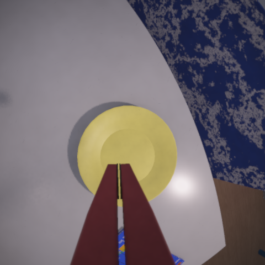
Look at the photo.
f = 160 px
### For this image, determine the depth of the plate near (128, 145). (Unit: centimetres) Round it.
about 31 cm

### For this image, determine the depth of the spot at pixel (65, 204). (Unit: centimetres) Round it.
about 28 cm

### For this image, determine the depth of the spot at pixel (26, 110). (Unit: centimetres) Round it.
about 27 cm

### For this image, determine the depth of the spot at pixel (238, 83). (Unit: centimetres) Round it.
about 49 cm

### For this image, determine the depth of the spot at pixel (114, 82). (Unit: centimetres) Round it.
about 32 cm

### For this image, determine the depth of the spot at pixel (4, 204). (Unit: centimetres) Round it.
about 24 cm

